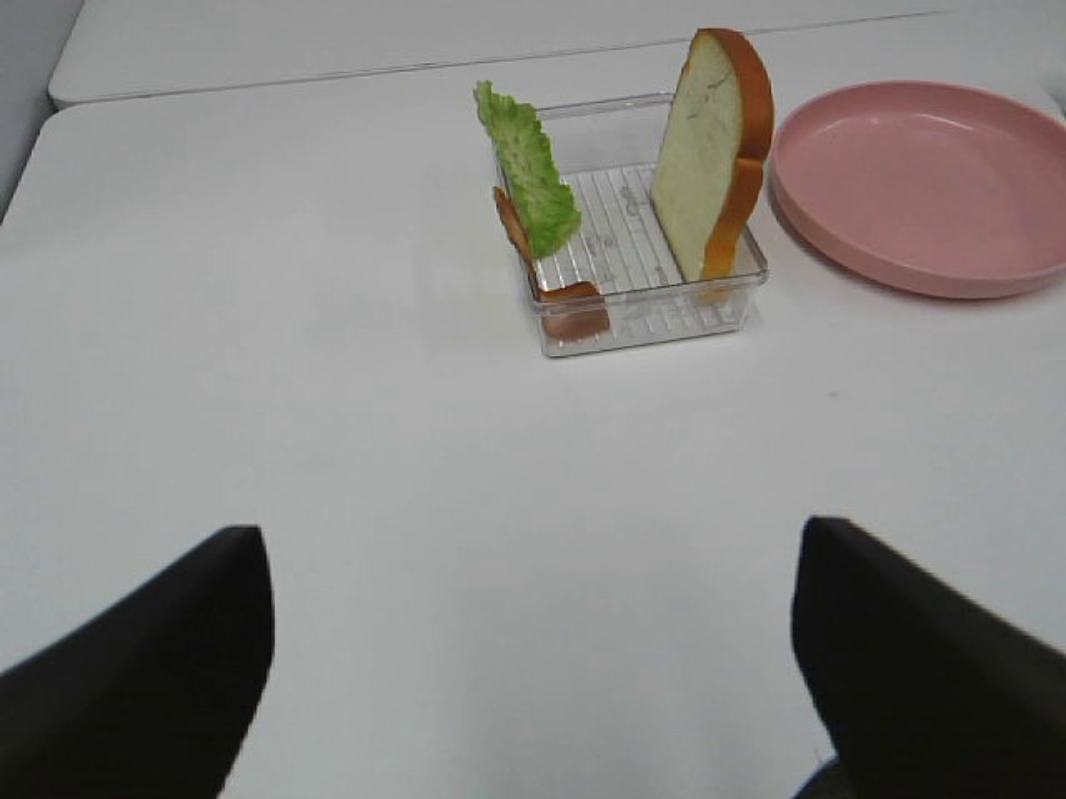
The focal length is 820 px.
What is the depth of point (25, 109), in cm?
65.4
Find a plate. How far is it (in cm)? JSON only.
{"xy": [926, 187], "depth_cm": 56.7}
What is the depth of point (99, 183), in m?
0.601
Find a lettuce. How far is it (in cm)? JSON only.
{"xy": [545, 207], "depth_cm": 51.0}
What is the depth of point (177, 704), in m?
0.091
